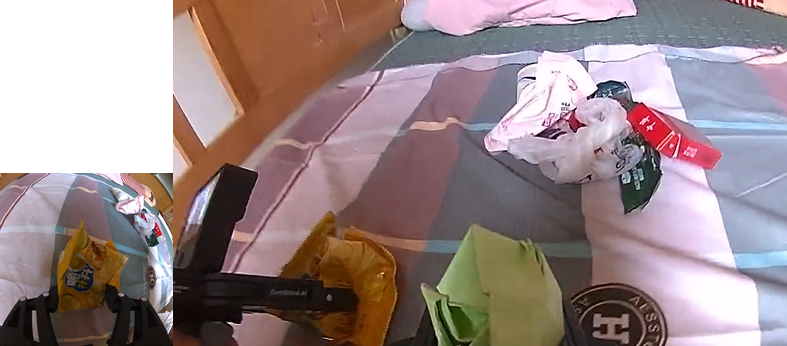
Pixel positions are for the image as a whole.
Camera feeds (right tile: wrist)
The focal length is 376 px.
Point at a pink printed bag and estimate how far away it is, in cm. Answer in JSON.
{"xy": [544, 101], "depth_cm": 40.3}
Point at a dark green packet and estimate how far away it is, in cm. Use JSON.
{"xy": [638, 181], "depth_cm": 34.2}
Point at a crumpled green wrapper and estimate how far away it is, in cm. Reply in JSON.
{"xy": [502, 302], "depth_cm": 10.0}
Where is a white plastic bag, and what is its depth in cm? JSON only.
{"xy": [574, 144], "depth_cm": 33.9}
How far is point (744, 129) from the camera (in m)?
0.38
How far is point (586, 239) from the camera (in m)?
0.32
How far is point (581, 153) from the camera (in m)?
0.34
